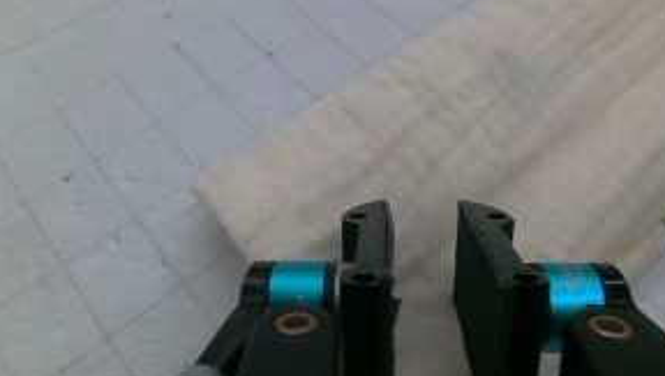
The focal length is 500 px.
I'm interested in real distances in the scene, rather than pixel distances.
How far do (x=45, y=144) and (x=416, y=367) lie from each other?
120 millimetres

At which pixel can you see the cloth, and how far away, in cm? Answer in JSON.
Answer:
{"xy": [578, 93], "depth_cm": 13.1}

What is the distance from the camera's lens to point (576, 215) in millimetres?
104

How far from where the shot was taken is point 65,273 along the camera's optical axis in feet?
0.410

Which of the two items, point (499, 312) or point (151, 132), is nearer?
point (499, 312)

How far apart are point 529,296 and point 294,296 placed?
3.6 centimetres

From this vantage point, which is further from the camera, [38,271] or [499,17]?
[499,17]

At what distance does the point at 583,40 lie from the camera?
145mm

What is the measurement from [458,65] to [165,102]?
85 millimetres

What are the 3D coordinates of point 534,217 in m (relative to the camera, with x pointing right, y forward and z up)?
(0.044, 0.106, -0.007)

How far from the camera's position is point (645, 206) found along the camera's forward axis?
0.108m

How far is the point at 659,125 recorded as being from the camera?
12.1 cm

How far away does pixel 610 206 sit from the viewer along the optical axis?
10.4 cm

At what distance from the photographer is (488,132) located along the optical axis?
0.122 metres

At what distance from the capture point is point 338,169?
0.117 meters

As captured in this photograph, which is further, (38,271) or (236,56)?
(236,56)

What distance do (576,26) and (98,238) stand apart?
147 mm

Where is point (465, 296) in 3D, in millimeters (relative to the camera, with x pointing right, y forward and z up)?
(24, 89, -20)
